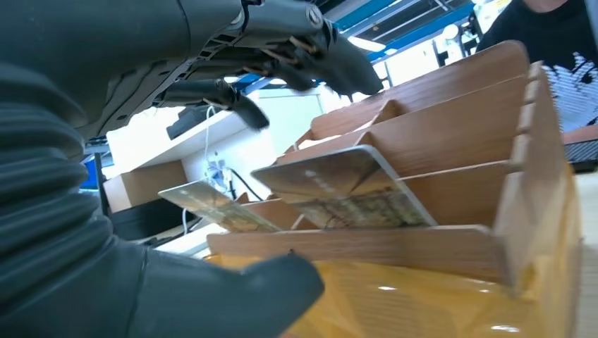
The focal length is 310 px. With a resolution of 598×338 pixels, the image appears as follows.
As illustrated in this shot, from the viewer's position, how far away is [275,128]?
561 millimetres

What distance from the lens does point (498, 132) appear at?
16.9cm

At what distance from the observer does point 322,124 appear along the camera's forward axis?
0.300m

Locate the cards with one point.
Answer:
(352,190)

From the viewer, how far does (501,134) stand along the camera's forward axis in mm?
168
